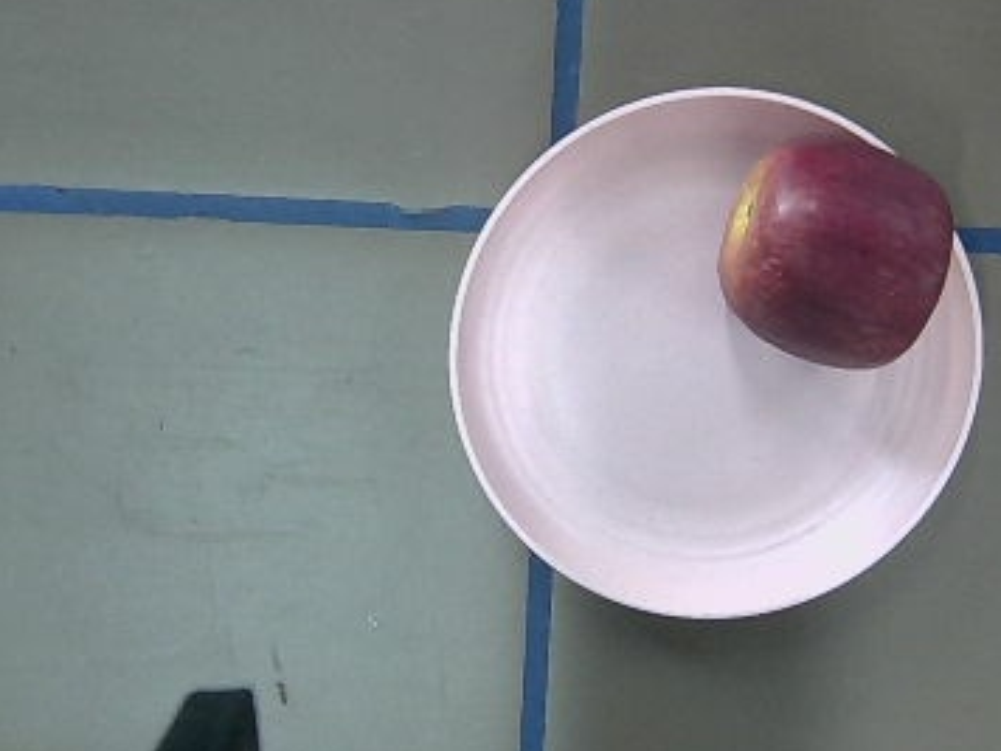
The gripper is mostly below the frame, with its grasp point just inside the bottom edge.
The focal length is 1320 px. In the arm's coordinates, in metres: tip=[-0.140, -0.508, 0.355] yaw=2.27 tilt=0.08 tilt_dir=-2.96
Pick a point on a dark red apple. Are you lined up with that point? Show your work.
Dark red apple: at (836, 246)
Spot straight below the gripper: (572, 378)
Error right in the picture ≈ 0.084 m
Error up in the picture ≈ 0.051 m
Picture right, in the arm's axes = (cos(yaw), sin(yaw)) = (cos(2.27), sin(2.27)) = (-0.644, 0.765)
Picture up, in the arm's axes = (-sin(yaw), cos(yaw)) = (-0.765, -0.644)
Move = error right * picture right + error up * picture up = 0.084 * (-0.644, 0.765) + 0.051 * (-0.765, -0.644) = (-0.093, 0.031) m
New position = tip + move = (-0.140, -0.508) + (-0.093, 0.031) = (-0.233, -0.477) m
Distance to move = sqrt((-0.093)^2 + 0.031^2) = 0.098 m
Lined up (within 0.02 m)? 0.098 >= 0.02, so no
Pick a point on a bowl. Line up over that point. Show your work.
Bowl: at (693, 471)
Spot straight below the gripper: (572, 378)
Error right in the picture ≈ 0.047 m
Error up in the picture ≈ -0.037 m
Picture right, in the arm's axes = (cos(yaw), sin(yaw)) = (cos(2.27), sin(2.27)) = (-0.644, 0.765)
Picture up, in the arm's axes = (-sin(yaw), cos(yaw)) = (-0.765, -0.644)
Move = error right * picture right + error up * picture up = 0.047 * (-0.644, 0.765) + (-0.037) * (-0.765, -0.644) = (-0.002, 0.060) m
New position = tip + move = (-0.140, -0.508) + (-0.002, 0.060) = (-0.142, -0.448) m
Distance to move = sqrt((-0.002)^2 + 0.060^2) = 0.060 m
Lined up before the move (within 0.02 m)? 0.060 >= 0.02, so no
